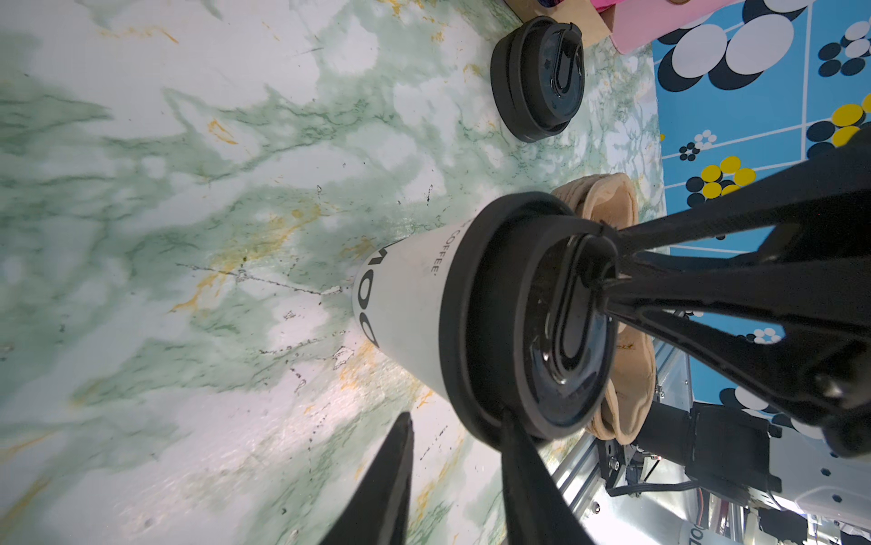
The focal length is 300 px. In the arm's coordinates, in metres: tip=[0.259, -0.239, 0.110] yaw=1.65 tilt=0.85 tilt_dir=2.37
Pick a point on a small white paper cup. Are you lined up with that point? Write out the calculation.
Small white paper cup: at (405, 307)
Where the gripper would land if it went straight down: (451, 428)
Error right in the image: about -0.001 m
Error up in the image: about 0.033 m
Image right, in the arm's axes = (cos(yaw), sin(yaw)) = (cos(1.65), sin(1.65)) = (-0.079, 0.997)
Image up, in the arm's axes = (-sin(yaw), cos(yaw)) = (-0.997, -0.079)
Move = error right * image right + error up * image up = -0.001 * (-0.079, 0.997) + 0.033 * (-0.997, -0.079) = (-0.033, -0.004) m
Target = tip + move = (0.259, -0.239) + (-0.033, -0.004) = (0.226, -0.243) m
Distance to move = sqrt((-0.033)^2 + (-0.004)^2) = 0.033 m
Lined up (within 0.02 m)? 0.033 >= 0.02, so no
